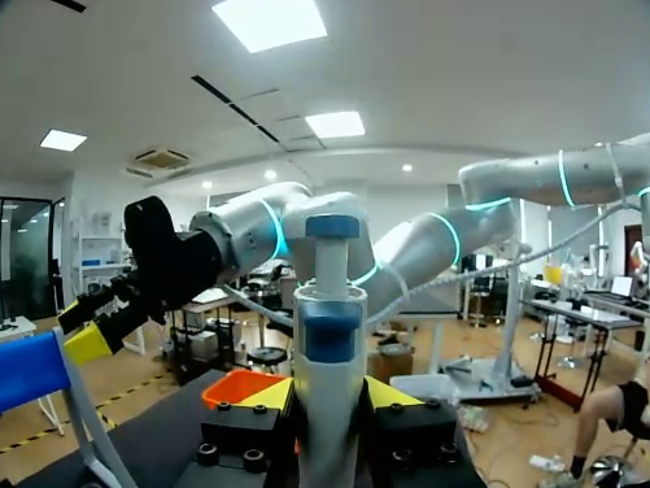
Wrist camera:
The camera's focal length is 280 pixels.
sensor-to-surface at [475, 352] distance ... 270 cm.
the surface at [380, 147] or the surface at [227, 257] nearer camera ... The surface at [227, 257].
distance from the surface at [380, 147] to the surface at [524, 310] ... 394 cm.
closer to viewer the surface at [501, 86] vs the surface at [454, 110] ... The surface at [501, 86].
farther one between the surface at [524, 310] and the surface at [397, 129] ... The surface at [524, 310].
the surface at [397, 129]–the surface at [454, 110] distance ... 81 cm.
